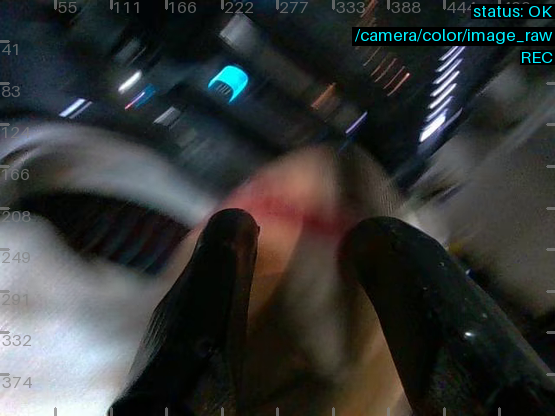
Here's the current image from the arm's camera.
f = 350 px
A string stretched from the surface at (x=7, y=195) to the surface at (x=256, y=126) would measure 28 cm.
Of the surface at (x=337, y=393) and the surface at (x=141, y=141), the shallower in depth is the surface at (x=337, y=393).
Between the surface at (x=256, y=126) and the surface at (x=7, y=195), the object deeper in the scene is the surface at (x=256, y=126).
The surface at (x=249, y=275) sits 8 cm from the camera.
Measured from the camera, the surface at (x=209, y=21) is 40 cm away.
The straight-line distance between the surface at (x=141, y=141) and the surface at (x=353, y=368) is 44 cm.
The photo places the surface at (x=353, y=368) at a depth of 10 cm.
